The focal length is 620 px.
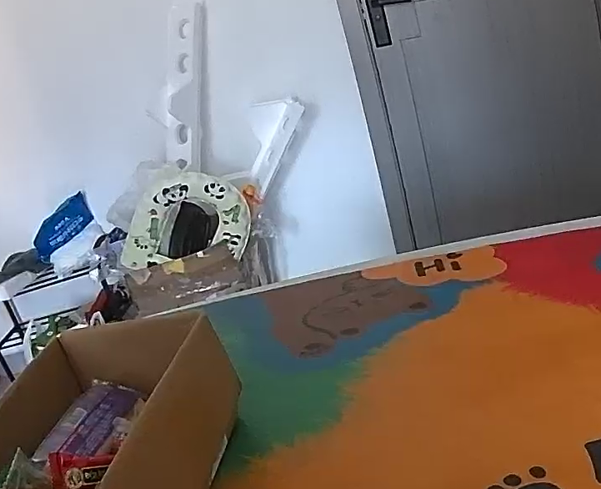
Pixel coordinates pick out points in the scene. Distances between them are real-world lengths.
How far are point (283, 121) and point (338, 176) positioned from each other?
289 millimetres

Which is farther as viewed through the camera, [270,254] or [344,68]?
[270,254]

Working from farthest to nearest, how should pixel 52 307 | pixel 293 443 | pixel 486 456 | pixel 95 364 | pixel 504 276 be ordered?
pixel 52 307 → pixel 504 276 → pixel 95 364 → pixel 293 443 → pixel 486 456

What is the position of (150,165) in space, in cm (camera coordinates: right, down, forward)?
(-47.0, -25.7, 191.9)

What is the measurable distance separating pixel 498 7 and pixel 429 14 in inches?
9.02

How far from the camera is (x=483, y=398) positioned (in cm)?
44.1

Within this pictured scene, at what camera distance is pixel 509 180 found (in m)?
2.081

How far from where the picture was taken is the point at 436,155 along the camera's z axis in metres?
2.075

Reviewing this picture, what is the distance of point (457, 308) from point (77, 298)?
6.029 feet

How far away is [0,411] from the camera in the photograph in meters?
0.424

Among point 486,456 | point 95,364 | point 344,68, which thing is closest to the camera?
point 486,456

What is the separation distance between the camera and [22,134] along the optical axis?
2.161 m

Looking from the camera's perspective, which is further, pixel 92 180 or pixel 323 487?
pixel 92 180

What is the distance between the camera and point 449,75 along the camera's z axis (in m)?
1.974

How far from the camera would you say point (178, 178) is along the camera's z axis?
1800 mm

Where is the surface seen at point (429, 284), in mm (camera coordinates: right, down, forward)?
(135, 41, 643)

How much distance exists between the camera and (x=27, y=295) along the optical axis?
2218 mm

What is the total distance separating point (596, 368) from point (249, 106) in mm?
1763

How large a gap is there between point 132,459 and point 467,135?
1.892m

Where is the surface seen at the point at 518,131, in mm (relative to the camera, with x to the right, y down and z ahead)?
(724, -403, 2013)

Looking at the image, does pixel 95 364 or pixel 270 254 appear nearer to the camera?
pixel 95 364

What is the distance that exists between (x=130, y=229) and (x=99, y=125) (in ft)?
1.652

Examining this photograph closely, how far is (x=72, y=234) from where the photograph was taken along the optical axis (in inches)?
86.23
